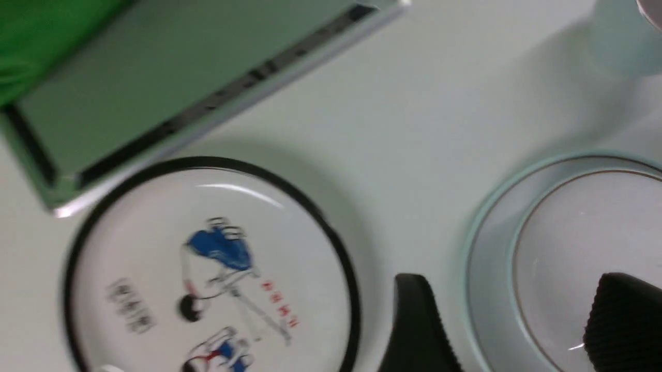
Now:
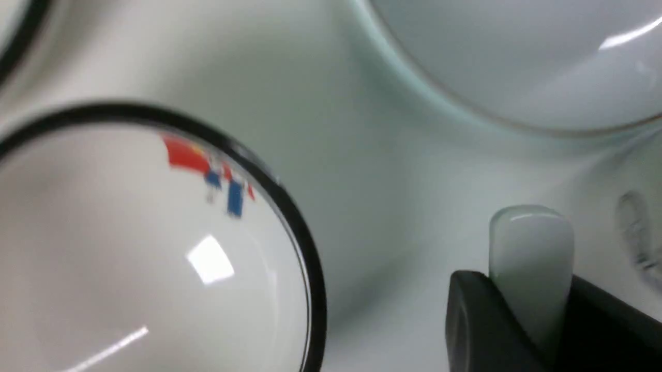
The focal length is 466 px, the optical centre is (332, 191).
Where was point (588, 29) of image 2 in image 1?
out of view
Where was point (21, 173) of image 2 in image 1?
out of view
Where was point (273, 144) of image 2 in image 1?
out of view
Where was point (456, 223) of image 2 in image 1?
out of view
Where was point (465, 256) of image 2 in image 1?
out of view
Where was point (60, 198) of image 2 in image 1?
out of view
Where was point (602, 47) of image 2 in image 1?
out of view
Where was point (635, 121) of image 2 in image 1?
out of view
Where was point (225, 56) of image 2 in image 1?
out of view
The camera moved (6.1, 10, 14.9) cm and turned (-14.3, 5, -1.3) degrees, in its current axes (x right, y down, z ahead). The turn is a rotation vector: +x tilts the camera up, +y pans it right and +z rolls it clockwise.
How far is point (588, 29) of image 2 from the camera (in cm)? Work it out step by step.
Same point in image 1: out of view, so can't triangulate
Estimated depth ≈ 16.3 cm
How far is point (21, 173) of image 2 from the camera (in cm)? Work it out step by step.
Same point in image 1: out of view, so can't triangulate
Estimated depth ≈ 13.1 cm
